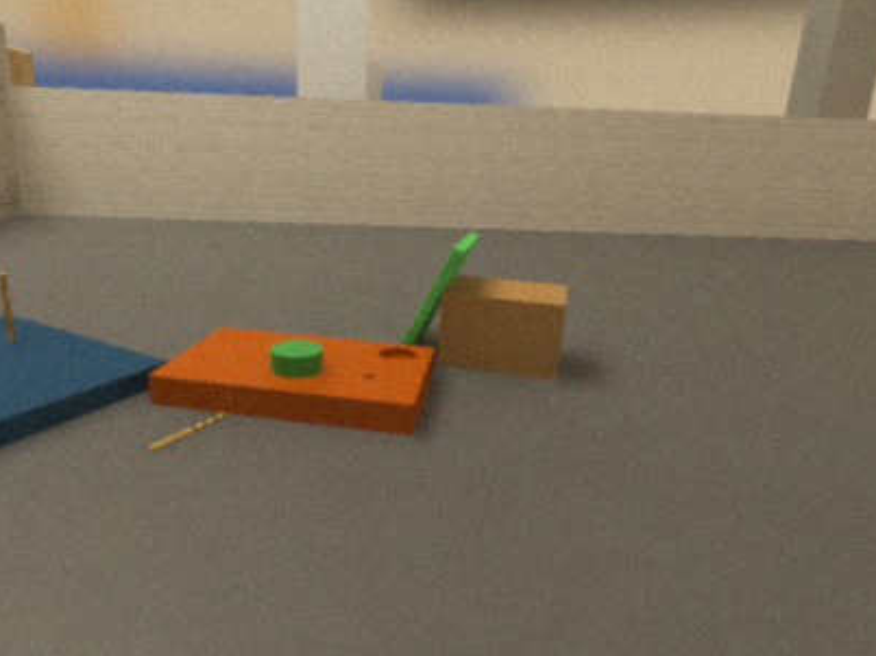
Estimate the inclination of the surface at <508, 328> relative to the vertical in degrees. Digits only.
0
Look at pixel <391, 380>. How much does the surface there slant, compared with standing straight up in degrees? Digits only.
90
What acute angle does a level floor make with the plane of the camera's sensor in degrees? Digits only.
73
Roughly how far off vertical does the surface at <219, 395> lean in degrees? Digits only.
1
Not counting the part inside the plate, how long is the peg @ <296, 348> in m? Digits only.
0.014
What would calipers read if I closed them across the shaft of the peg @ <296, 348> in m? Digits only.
0.033
